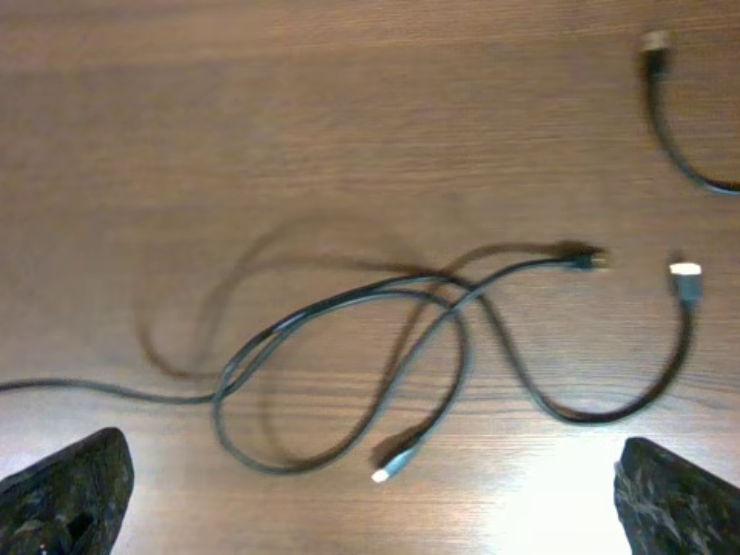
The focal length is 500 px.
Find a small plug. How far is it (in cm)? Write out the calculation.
Pixel: (685, 270)
Edge pixels: (686, 262), (686, 301)
Span in pixels = 301 - 262 = 39 px
True span ~ 2.8 cm
Distance from the camera = focal length * true span / span in pixels = 500 * 2.8 / 39 = 35.9 cm
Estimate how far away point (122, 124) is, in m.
0.383
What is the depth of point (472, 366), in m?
0.379
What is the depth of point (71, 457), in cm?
7.9
